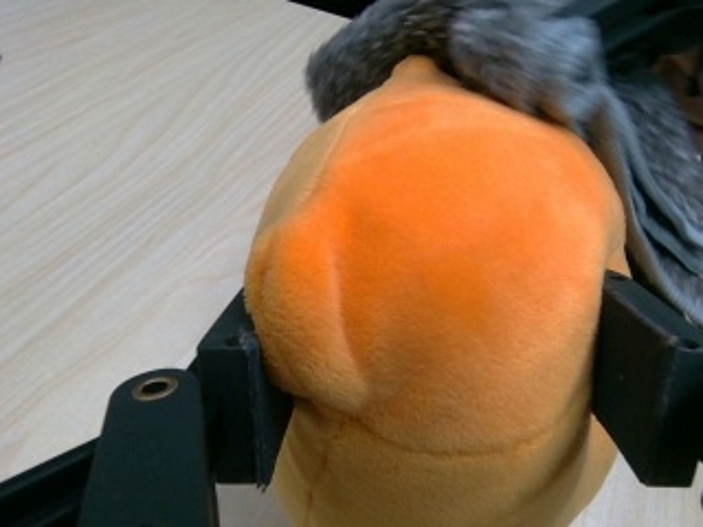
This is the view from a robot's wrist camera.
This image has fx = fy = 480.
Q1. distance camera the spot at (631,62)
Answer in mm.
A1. 126 mm, roughly.

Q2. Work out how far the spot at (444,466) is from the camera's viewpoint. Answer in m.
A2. Around 0.075 m.

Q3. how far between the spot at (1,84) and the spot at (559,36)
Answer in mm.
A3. The distance is about 379 mm.

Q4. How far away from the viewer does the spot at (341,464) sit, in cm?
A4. Approximately 8.2 cm.

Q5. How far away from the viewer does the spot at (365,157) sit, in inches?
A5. About 3.1 in.

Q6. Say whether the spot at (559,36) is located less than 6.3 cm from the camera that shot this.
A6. no

